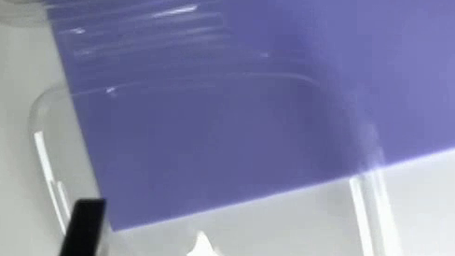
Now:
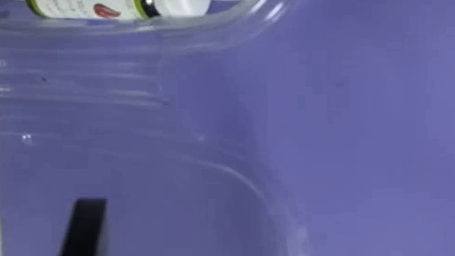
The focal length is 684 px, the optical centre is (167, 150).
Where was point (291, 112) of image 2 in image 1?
[339, 16]
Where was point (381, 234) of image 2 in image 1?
[438, 101]
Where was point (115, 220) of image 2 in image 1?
[201, 145]
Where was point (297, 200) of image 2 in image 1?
[359, 90]
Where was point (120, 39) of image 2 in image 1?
out of view
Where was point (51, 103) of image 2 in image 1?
[122, 58]
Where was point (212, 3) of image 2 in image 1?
out of view
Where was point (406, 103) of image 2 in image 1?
out of view
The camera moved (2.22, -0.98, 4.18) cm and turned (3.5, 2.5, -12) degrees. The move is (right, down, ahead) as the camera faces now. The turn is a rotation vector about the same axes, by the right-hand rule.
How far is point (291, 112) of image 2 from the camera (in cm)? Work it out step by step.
Match in image 1: (339, 16)
Lens distortion: small
With the camera's turn undone = (339, 16) rotated by (-3.5, -2.5, 12) degrees = (326, 95)
Parallax in x = 326 - 291 = 35 px
Pixels from centre = 326 - 167 = 159 px
Depth = (focal length * move right - pixels from centre * move ahead) / parallax = (684 * 2.22 - 159 * 4.18) / 35 = (1518.48 - 664.62) / 35 = 853.86 / 35 = 24.4 cm
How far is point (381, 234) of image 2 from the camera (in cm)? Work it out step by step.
Match in image 1: (438, 101)
Lens distortion: small
With the camera's turn undone = (438, 101) rotated by (-3.5, -2.5, 12) degrees = (404, 196)
Parallax in y = 196 - 234 = -38 px
Pixels from centre = 196 - 150 = 46 px
Depth = (focal length * move down - pixels from centre * move ahead) / parallax = (684 * (-0.98) - 46 * 4.18) / (-38) = (-670.32 - 192.28) / (-38) = -862.6 / (-38) = 22.7 cm
